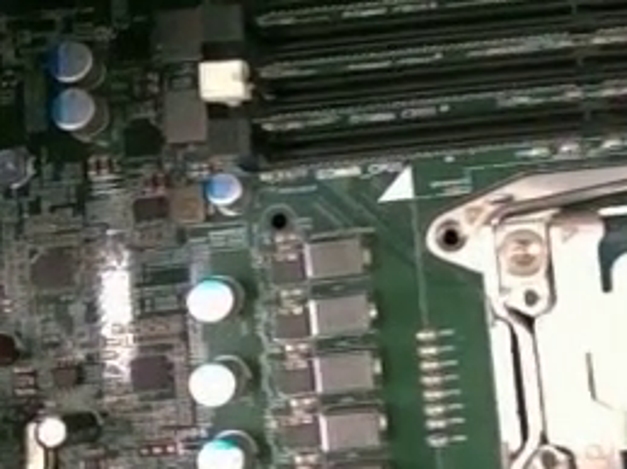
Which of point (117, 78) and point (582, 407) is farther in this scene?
point (117, 78)

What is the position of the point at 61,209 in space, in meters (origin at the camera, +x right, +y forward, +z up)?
(-0.047, 0.192, 0.005)

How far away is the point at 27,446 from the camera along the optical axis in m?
0.186

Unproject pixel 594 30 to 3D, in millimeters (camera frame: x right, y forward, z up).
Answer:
(53, 177, 39)

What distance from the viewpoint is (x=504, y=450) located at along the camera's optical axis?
0.569 ft

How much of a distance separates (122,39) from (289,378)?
7.3cm

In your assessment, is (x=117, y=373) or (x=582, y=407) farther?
(x=117, y=373)

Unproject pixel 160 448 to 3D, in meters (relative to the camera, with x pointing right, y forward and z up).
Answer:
(-0.028, 0.185, -0.040)

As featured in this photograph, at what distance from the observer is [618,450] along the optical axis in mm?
165

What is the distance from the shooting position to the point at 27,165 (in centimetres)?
19.3

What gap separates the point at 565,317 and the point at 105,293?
0.283ft

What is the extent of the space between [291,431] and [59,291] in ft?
0.169

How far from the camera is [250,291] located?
18.5cm

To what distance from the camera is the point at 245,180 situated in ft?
0.610

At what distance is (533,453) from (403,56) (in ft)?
0.256

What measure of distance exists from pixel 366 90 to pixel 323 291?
0.039m

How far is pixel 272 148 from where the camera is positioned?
0.182 m

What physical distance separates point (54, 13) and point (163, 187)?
41 mm

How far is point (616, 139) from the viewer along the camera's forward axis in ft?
0.575

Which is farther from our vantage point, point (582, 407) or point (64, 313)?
point (64, 313)

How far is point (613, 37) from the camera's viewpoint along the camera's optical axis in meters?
0.176
